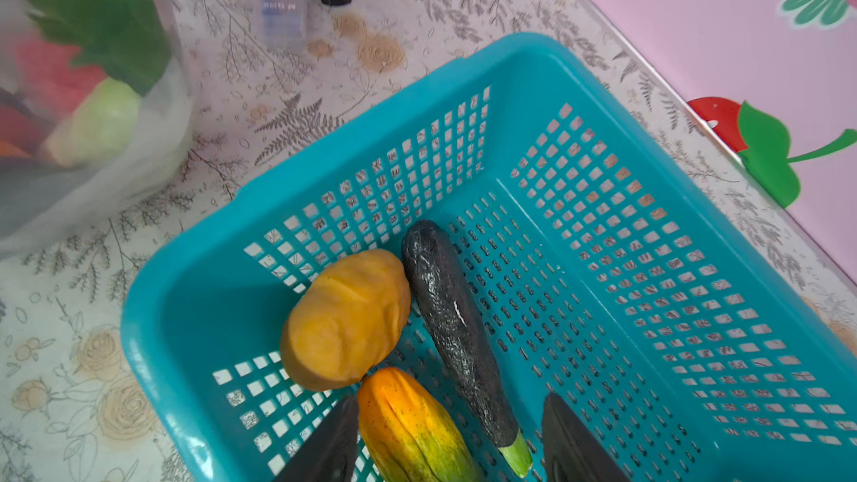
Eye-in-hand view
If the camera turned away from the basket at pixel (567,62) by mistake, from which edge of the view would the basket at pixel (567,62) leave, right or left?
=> right
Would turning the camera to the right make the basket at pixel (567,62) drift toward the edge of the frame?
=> no
